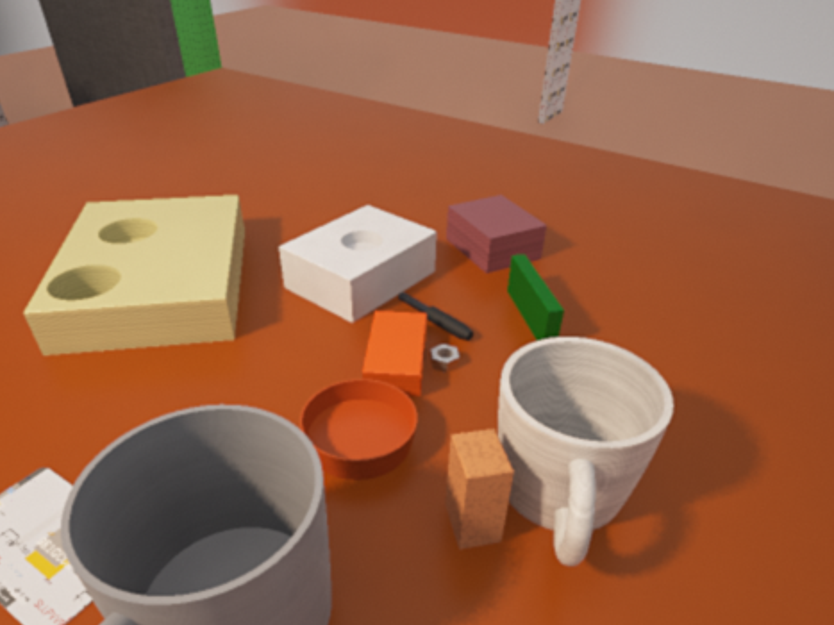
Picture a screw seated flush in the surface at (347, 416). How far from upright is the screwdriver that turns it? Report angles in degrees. about 0 degrees
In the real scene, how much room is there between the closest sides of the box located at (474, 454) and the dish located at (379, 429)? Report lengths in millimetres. about 32 millimetres
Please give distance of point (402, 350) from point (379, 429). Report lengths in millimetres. about 56 millimetres
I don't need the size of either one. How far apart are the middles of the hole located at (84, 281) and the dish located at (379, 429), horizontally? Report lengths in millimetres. about 210 millimetres
